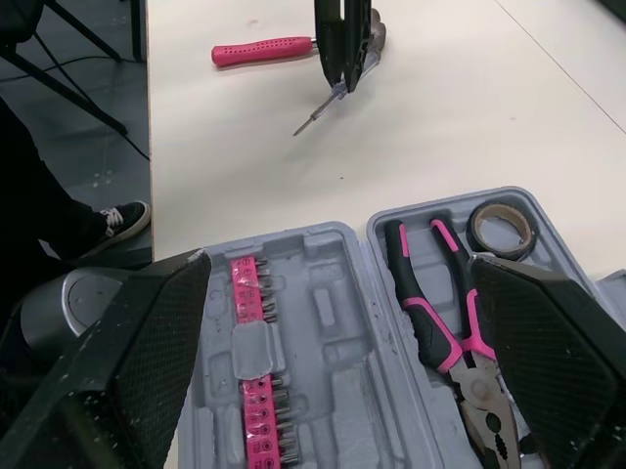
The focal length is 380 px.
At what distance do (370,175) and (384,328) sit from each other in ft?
0.431

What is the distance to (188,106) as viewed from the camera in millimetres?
368

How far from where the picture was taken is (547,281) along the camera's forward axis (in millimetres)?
72

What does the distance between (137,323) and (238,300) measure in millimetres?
177

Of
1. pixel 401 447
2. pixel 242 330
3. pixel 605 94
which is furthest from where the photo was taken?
pixel 605 94

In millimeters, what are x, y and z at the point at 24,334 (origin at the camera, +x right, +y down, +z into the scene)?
(-225, 77, 299)

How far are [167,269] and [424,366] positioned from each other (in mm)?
176

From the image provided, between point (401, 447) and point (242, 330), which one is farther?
point (242, 330)

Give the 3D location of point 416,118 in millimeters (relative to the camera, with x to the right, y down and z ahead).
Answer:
(89, -102, 330)

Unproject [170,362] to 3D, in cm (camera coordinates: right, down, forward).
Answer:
(-2.7, 2.4, 7.4)

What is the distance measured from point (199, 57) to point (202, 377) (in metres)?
0.335

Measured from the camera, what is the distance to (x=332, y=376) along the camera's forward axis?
212mm

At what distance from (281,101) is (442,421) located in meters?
0.291

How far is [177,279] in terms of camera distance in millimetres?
79

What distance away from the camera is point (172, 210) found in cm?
30.2

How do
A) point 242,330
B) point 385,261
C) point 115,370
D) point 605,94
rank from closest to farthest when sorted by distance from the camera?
point 115,370 < point 242,330 < point 385,261 < point 605,94

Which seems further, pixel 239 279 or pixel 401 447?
pixel 239 279

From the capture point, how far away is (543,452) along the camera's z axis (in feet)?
0.242

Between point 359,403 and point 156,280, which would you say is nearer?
point 156,280

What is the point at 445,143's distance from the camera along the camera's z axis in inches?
12.34

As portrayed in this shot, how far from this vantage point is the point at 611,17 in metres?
0.392

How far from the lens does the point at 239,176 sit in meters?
0.314

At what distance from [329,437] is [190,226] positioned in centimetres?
17.8
